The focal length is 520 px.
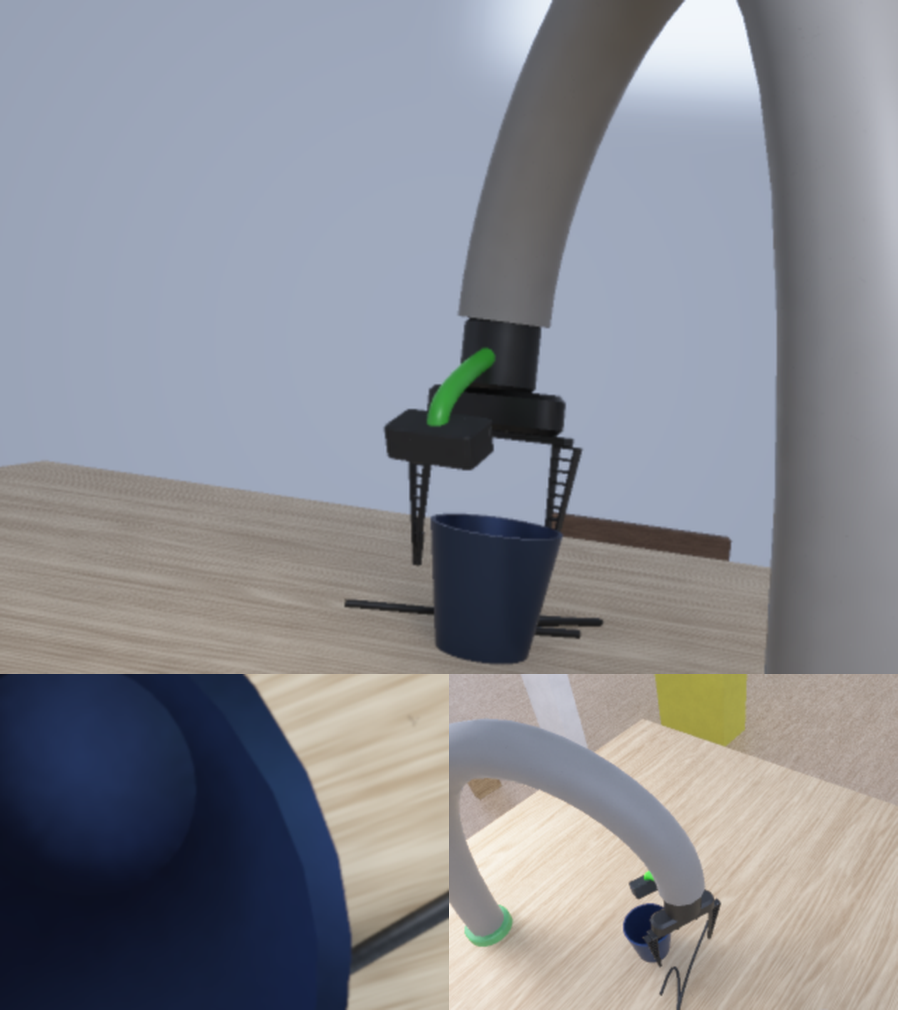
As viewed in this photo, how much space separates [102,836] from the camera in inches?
4.87

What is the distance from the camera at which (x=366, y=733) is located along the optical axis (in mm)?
121

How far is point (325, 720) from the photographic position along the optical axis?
0.120 m

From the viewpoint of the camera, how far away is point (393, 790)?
0.126m

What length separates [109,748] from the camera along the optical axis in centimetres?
11.7

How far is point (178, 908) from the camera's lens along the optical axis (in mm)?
106

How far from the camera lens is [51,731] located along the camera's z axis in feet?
0.377
